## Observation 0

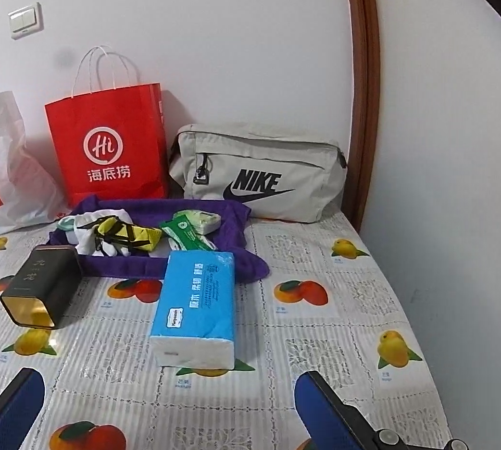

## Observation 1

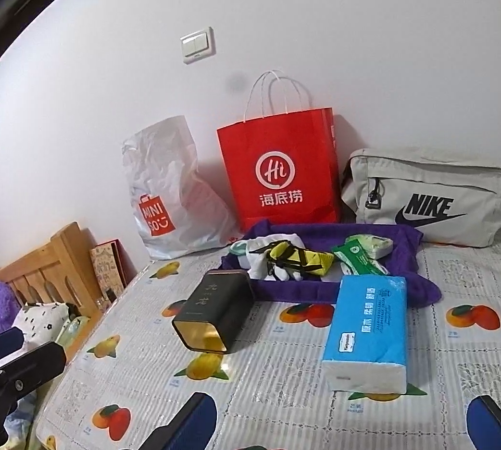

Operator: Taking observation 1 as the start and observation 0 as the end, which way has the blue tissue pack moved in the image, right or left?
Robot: Left.
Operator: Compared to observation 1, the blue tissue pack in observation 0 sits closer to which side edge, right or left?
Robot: Left.
